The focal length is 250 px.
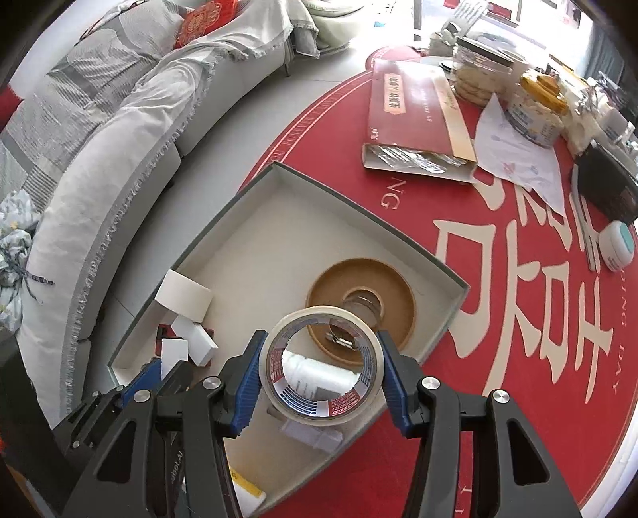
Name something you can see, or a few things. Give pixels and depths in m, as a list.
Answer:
- bench (499, 279): 0.185 m
- white bottle (317, 375): 0.145 m
- brown disc (361, 301): 0.181 m

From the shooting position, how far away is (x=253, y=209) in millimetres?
235

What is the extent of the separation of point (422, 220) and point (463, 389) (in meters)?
0.157

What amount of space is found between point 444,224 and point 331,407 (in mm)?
192

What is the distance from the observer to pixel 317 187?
202 millimetres

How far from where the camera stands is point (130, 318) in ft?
2.398

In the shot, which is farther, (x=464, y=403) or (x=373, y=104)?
(x=373, y=104)

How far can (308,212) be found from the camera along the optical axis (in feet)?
0.753

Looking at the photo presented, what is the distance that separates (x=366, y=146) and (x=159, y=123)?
735mm

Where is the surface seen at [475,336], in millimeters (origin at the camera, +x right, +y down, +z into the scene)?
(130, 55, 172)

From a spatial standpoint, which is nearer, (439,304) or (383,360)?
(383,360)

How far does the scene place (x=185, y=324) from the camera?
0.613 ft

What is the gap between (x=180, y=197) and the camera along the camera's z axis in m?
0.888

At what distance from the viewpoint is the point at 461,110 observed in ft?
0.880

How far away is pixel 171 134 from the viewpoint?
2.016 ft

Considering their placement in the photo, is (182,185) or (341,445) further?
(182,185)

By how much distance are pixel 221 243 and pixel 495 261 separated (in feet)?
0.877

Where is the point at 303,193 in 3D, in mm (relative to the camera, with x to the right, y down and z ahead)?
(-18, -75, 225)
